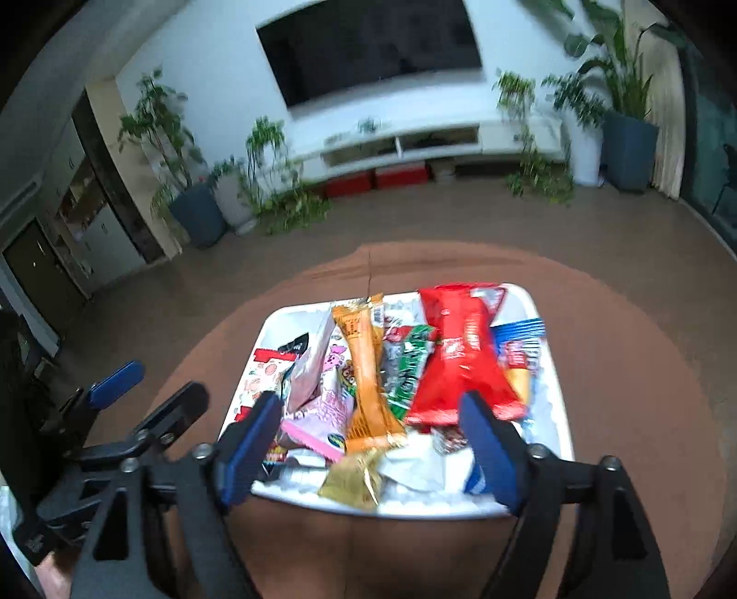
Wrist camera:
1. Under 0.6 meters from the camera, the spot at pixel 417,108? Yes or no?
no
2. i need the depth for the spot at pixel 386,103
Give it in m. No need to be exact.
1.47 meters
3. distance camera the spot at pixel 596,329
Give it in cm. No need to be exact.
20 centimeters
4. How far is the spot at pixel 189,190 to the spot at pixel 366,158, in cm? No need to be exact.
137 centimeters
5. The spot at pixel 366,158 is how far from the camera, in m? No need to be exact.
1.67 meters
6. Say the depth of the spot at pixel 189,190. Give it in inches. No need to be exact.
66 inches
